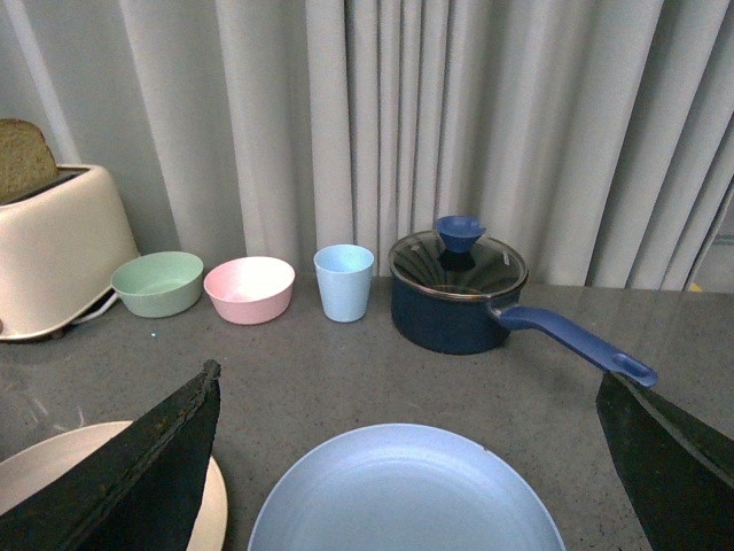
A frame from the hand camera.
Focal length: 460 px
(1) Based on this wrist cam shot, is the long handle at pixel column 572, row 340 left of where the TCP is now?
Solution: No.
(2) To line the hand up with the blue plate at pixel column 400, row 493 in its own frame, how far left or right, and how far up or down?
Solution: Right 1.9 centimeters / down 27.3 centimeters.
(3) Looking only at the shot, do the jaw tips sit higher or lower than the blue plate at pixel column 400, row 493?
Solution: Higher.
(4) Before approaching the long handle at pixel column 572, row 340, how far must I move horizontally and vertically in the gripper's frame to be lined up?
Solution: Right 18.0 centimeters / down 18.7 centimeters.
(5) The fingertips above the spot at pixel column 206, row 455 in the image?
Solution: Yes.
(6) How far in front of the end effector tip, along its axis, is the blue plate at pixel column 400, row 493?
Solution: 16.4 centimeters.
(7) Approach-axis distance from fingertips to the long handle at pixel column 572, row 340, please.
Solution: 26.0 centimeters.
